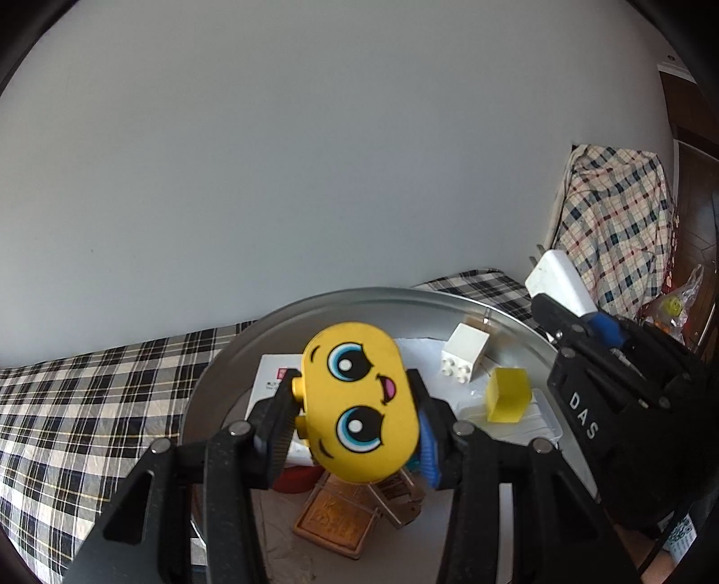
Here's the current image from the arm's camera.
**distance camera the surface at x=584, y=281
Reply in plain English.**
In camera coordinates, the surface at x=584, y=281 has a depth of 42.2 cm.

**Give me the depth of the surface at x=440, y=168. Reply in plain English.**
From the lens, the surface at x=440, y=168 is about 33.3 cm away.

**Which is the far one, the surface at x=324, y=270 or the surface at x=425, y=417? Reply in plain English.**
Between the surface at x=425, y=417 and the surface at x=324, y=270, the one that lies farther from the camera is the surface at x=324, y=270.

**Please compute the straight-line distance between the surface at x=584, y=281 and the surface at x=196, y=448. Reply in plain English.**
The actual distance between the surface at x=584, y=281 and the surface at x=196, y=448 is close to 65.3 cm.

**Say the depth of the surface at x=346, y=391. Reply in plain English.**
From the viewpoint of this photo, the surface at x=346, y=391 is 9.2 cm away.

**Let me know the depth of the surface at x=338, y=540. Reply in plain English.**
From where the picture was taken, the surface at x=338, y=540 is about 10.5 cm away.

